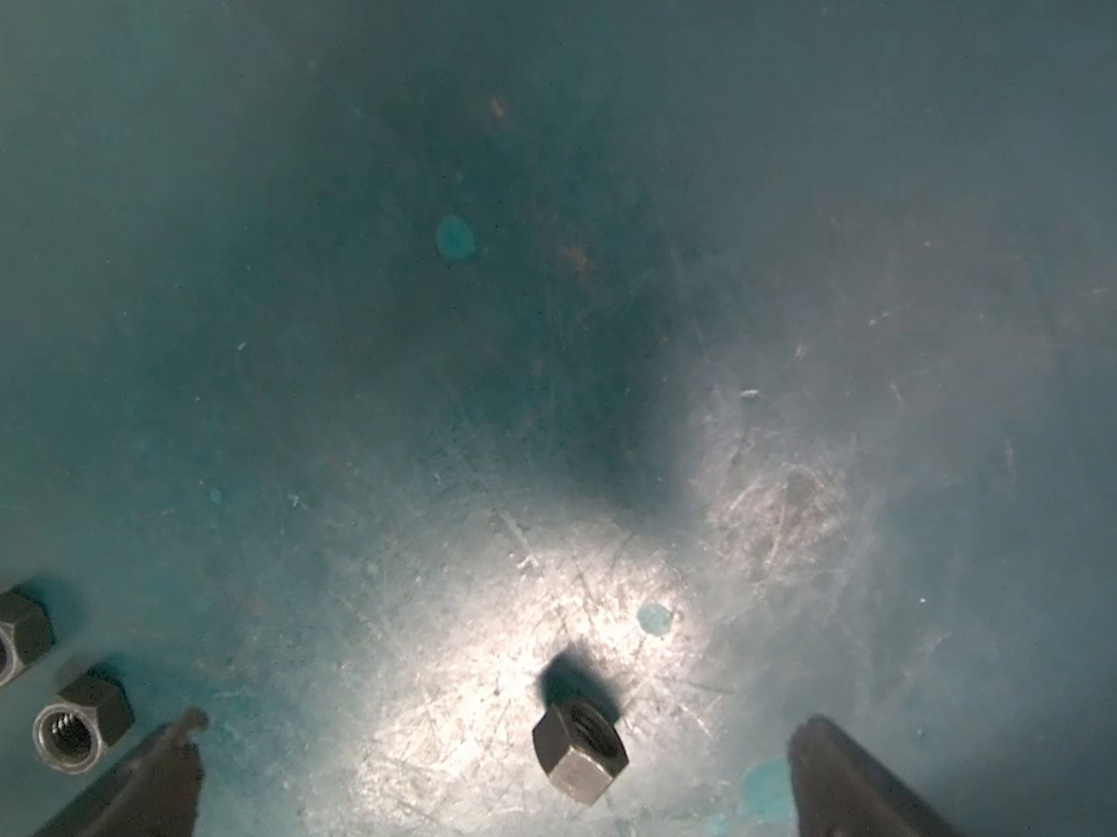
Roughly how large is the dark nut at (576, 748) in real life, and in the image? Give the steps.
Physical span: about 2.0 cm
Edges: (551, 779), (604, 717)
Apparent span = sqrt((604 - 551)^2 + (779 - 717)^2) = 82 px
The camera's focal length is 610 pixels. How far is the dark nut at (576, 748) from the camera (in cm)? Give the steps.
Depth = focal length * physical span / apparent span = 610 * 2.0 / 82 = 14.9 cm
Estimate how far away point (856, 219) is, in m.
0.138
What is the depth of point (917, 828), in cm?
7.5
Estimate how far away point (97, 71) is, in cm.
15.2
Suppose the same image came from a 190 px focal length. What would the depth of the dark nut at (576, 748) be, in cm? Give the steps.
Depth = focal length * physical span / apparent span = 190 * 2.0 / 82 = 4.6 cm
